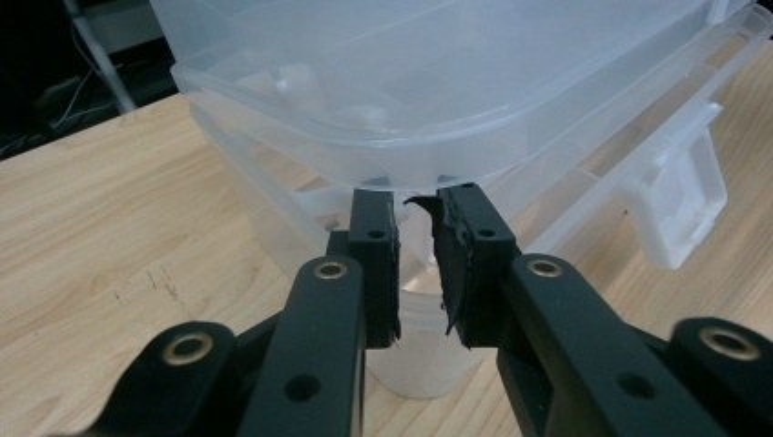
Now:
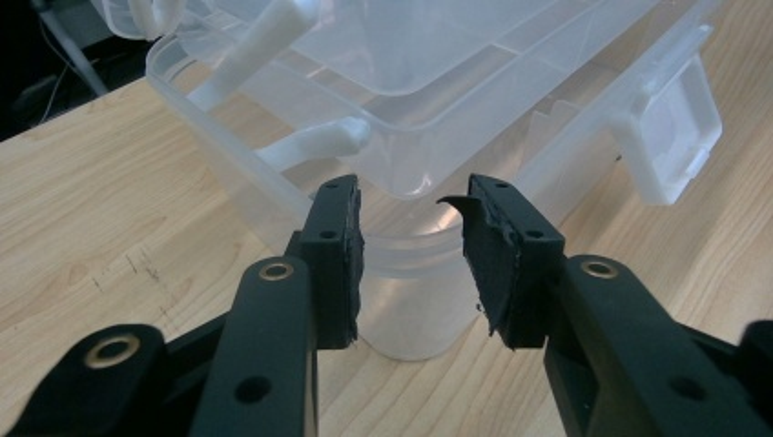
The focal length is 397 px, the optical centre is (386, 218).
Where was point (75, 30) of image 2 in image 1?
[104, 35]
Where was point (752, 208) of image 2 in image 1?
[753, 272]
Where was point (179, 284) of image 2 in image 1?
[196, 303]
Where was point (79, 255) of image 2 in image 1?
[101, 266]
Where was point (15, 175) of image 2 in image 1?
[46, 182]
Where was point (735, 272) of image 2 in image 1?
hidden
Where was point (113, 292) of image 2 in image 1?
[132, 305]
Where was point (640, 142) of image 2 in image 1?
[649, 208]
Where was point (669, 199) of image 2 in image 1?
[674, 261]
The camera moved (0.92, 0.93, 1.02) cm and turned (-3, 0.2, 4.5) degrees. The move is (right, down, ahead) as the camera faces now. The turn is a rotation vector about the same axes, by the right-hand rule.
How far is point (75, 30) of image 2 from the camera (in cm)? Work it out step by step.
Same point in image 1: (104, 35)
Lens distortion: small
With the camera's turn undone = (104, 35) rotated by (3, -0.2, -4.5) degrees = (80, 32)
Parallax in x = 80 - 75 = 5 px, too small to triangulate
Estimated depth ≈ 127.0 cm
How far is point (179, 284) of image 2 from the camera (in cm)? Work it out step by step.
Same point in image 1: (196, 303)
Lens distortion: small
With the camera's turn undone = (196, 303) rotated by (3, -0.2, -4.5) degrees = (203, 296)
Parallax in x = 203 - 179 = 24 px
Pixels from centre = 203 - 386 = -183 px
Depth = (focal length × move right - pixels from centre × move ahead) / parallax = (397 × 0.92 - (-183) × 1.02) / 24 = (365.24 - (-186.66)) / 24 = 551.9 / 24 = 23.0 cm
